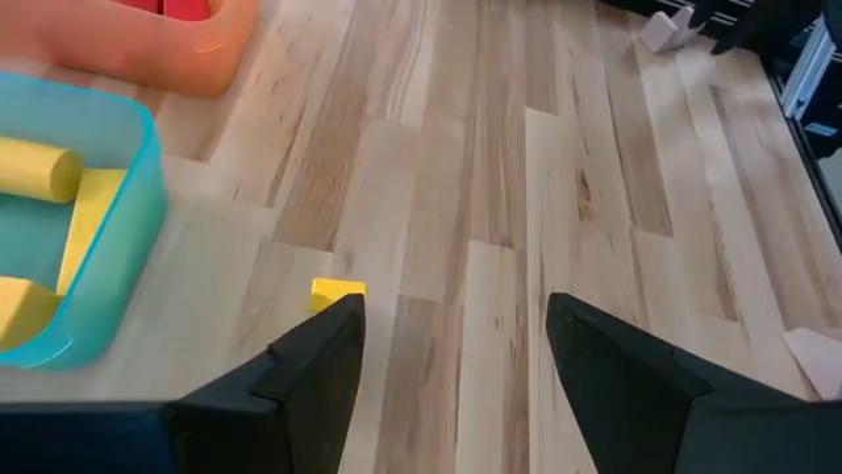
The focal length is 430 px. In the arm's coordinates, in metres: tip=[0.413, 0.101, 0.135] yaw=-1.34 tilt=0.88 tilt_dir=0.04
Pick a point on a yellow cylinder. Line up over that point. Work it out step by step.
Yellow cylinder: at (40, 166)
Where the gripper would land: (383, 401)
Offset right in the picture ≈ -0.189 m
Offset up in the picture ≈ 0.102 m
Picture right, in the arm's axes = (cos(yaw), sin(yaw)) = (cos(-1.34), sin(-1.34)) = (0.229, -0.973)
Picture up, in the arm's axes = (-sin(yaw), cos(yaw)) = (0.973, 0.229)
Move = offset right · picture right + offset up · picture up = -0.189 · (0.229, -0.973) + 0.102 · (0.973, 0.229) = (0.056, 0.207) m
Goal = tip + move = (0.413, 0.101) + (0.056, 0.207) = (0.469, 0.308) m
Distance to move = √(0.056² + 0.207²) = 0.214 m
Lined up before moving (within 0.02 m)? 0.214 ≥ 0.02, so no
